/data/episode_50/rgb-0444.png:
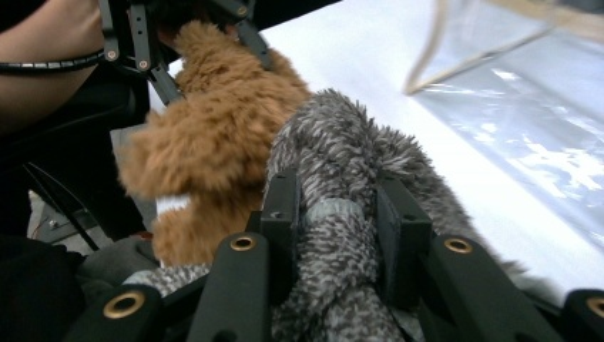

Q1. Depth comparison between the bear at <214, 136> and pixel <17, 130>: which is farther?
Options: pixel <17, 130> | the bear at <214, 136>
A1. pixel <17, 130>

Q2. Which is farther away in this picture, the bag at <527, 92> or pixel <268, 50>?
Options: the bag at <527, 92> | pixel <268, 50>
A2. the bag at <527, 92>

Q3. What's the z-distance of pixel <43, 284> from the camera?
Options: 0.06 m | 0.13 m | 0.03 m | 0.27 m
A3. 0.27 m

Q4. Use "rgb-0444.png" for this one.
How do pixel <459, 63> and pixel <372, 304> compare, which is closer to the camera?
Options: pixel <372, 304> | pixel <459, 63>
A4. pixel <372, 304>

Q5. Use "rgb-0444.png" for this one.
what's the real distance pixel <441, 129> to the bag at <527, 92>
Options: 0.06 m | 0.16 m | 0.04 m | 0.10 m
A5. 0.10 m

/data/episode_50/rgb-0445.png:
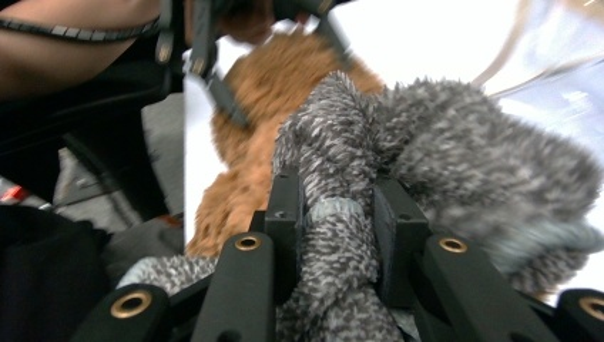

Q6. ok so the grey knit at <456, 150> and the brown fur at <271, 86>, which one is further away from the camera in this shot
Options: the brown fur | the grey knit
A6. the brown fur

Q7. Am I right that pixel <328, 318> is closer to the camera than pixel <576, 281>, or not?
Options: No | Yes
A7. Yes

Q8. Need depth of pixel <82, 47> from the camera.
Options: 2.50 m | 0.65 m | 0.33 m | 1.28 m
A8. 0.33 m

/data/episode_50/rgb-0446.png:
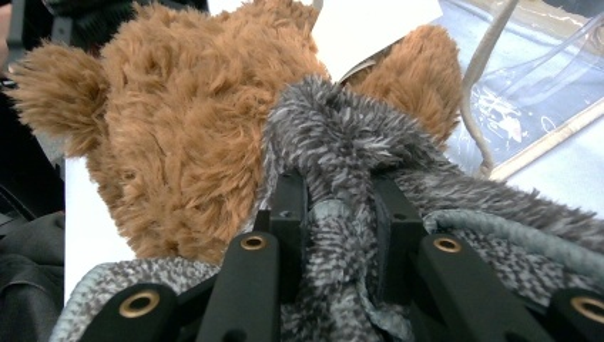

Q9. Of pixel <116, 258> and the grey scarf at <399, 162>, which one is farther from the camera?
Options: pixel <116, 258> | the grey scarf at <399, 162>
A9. pixel <116, 258>

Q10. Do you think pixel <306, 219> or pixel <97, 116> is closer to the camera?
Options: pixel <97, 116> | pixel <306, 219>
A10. pixel <306, 219>

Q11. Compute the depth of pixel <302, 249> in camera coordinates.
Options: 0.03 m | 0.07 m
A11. 0.07 m

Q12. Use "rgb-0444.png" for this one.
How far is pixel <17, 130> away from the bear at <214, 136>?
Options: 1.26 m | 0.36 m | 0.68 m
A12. 0.36 m

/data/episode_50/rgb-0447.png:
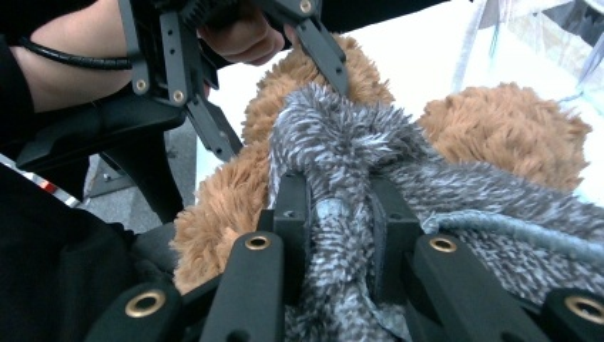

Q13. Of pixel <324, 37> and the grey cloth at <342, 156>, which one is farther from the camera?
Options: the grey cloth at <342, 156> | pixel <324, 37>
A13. pixel <324, 37>

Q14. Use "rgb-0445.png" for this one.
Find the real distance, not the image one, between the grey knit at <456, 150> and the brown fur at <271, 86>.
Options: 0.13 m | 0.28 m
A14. 0.13 m

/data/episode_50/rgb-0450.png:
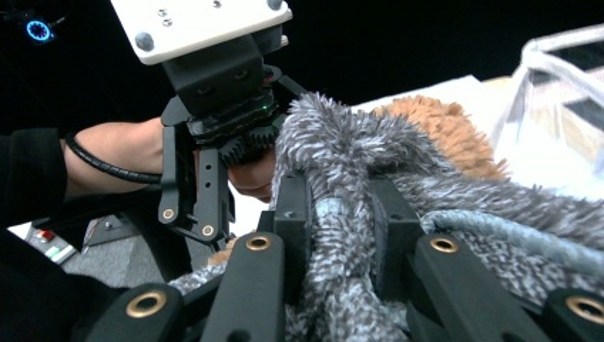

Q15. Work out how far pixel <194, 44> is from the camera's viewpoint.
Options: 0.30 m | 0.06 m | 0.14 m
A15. 0.14 m

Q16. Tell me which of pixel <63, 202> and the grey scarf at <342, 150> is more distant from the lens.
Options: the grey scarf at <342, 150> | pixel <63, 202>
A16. pixel <63, 202>

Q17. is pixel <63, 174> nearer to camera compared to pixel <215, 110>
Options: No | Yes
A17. No

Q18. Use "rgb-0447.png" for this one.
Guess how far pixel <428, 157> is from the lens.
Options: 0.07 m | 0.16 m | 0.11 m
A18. 0.11 m

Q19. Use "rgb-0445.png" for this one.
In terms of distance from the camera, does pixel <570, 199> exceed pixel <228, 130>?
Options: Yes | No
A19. No

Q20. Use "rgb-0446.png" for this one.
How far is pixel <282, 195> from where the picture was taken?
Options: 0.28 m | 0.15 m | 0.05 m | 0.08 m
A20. 0.08 m

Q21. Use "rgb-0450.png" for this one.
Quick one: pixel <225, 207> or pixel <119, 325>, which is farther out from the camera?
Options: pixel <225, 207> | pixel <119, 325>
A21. pixel <225, 207>

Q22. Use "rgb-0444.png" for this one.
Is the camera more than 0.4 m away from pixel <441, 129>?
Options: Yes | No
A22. No

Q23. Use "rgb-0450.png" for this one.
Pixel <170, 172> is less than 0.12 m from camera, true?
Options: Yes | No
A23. No

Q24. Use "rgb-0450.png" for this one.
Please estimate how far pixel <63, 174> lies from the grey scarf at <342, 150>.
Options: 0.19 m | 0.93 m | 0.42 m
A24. 0.42 m

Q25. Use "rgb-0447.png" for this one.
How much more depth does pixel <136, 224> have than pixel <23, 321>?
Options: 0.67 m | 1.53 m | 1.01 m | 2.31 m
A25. 1.01 m

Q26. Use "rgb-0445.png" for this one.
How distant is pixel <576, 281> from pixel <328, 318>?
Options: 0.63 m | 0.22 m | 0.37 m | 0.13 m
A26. 0.22 m

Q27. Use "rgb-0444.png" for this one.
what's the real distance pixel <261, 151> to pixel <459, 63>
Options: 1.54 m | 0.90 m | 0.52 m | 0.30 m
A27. 0.30 m

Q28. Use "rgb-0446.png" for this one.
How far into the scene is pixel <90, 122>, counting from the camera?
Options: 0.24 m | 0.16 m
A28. 0.16 m

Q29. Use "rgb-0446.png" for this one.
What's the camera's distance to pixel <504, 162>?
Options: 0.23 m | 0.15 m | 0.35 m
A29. 0.23 m

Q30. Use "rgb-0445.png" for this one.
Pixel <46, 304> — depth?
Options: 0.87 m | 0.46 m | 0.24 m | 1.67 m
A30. 0.24 m

